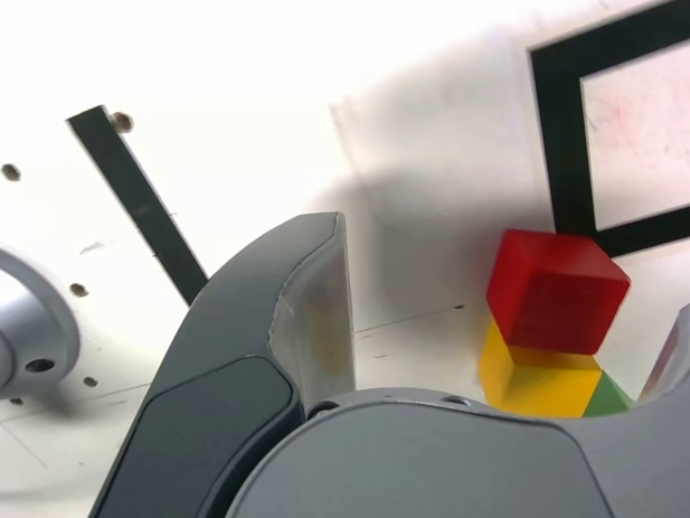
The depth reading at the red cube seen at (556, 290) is 6.9 inches.
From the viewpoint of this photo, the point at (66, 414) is 11.2 inches away.
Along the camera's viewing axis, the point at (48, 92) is 7.2 inches out.
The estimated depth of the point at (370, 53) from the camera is 6.7 inches.
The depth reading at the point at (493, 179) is 7.7 inches.
